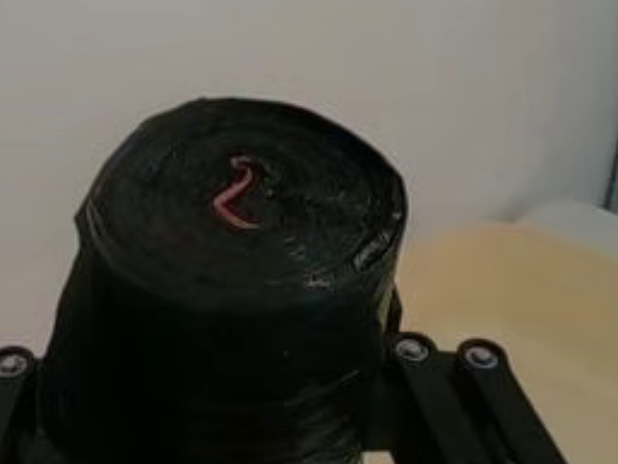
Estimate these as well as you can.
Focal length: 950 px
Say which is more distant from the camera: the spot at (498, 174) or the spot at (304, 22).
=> The spot at (498, 174).
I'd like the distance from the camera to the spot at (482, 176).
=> 29.1 inches.
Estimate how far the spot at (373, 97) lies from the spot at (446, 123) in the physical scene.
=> 4.1 inches.
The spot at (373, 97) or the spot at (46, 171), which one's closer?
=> The spot at (46, 171).
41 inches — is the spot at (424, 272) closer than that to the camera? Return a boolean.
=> True
